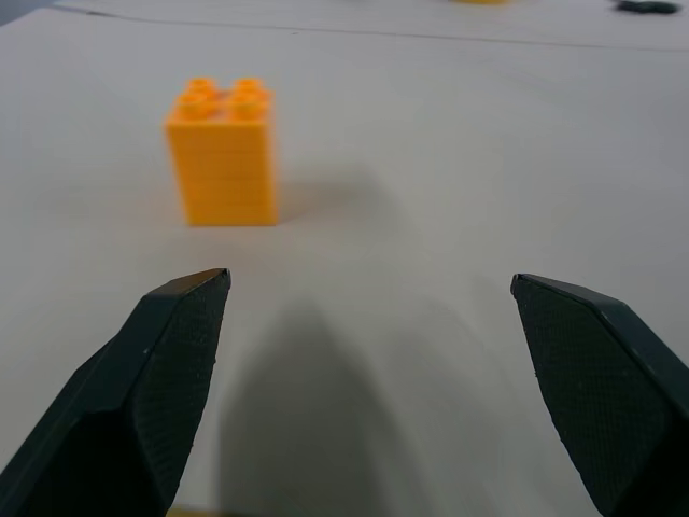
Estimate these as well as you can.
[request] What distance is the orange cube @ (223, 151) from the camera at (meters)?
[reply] About 0.135 meters.
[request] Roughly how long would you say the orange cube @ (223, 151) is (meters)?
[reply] About 0.048 meters.
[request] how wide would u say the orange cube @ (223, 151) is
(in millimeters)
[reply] About 32 millimeters.
